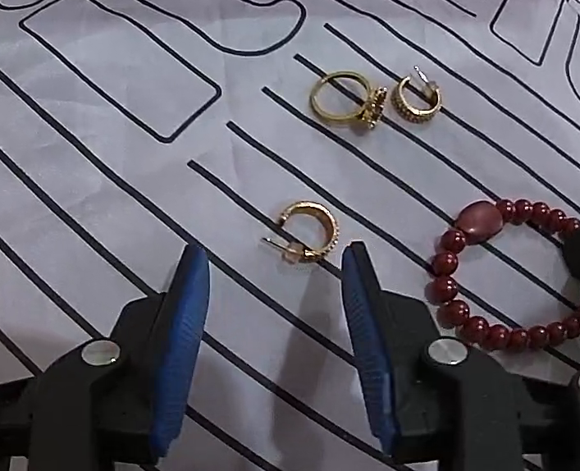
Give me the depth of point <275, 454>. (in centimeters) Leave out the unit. 12.1
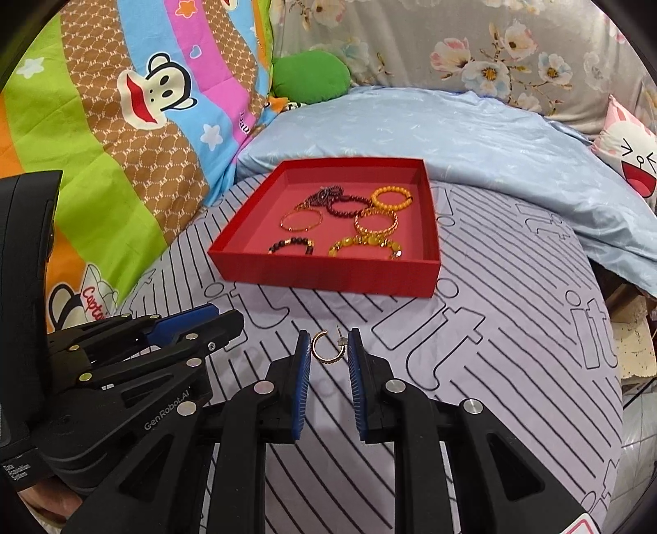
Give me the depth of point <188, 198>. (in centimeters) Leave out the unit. 40.1
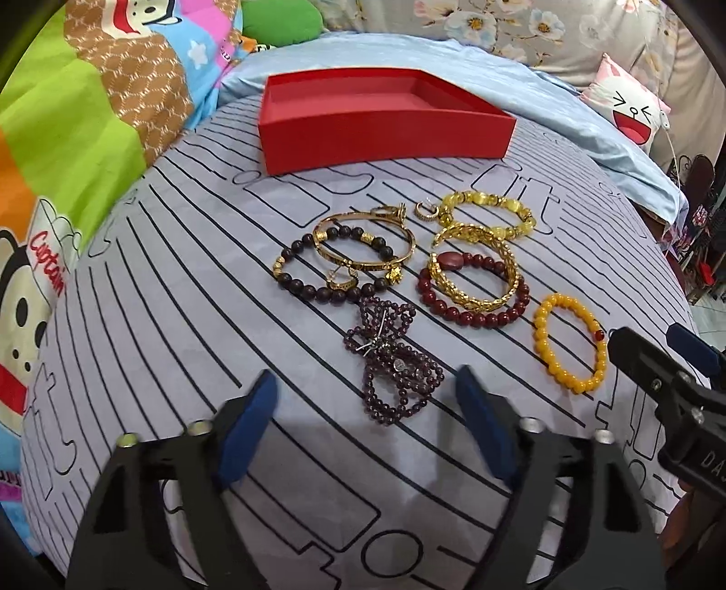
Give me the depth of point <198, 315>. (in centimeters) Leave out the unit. 13.7
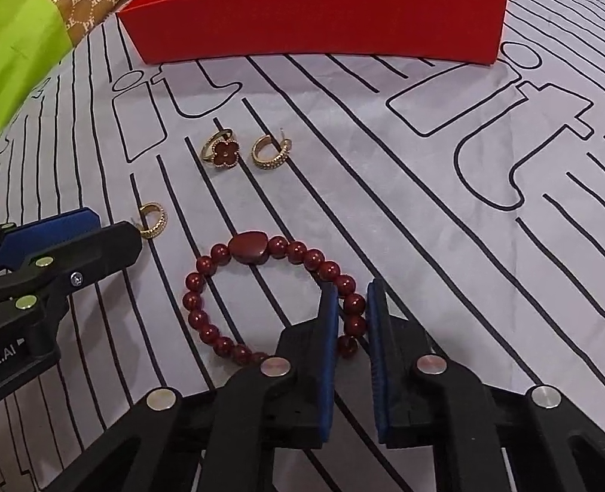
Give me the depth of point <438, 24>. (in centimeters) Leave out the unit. 15.0
